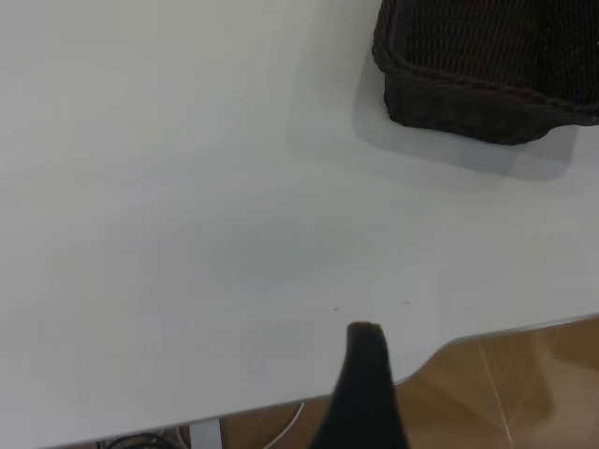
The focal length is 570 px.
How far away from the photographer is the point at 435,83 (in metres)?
0.434

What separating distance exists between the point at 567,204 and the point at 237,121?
12.12 inches

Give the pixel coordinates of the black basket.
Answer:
[488, 75]

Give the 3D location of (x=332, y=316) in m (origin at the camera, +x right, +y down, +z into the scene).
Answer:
(0.022, 0.070, 0.470)

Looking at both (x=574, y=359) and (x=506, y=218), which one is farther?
(x=574, y=359)

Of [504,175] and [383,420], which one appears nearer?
[383,420]

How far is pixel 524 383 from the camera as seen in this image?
1.172m

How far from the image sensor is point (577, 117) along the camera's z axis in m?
0.435

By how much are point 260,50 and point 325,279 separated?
248mm

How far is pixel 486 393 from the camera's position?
1163 millimetres

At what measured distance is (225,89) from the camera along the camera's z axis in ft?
1.831

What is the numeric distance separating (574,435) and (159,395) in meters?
0.986

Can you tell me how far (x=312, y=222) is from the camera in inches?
19.81

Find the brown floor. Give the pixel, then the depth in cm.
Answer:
(524, 393), 116.5 cm

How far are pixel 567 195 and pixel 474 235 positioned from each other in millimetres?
94

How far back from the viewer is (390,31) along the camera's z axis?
44.4 cm

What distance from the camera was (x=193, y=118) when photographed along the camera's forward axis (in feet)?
1.789

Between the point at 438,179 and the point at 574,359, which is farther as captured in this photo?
the point at 574,359

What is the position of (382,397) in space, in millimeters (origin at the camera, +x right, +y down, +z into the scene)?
(13, 27, 95)
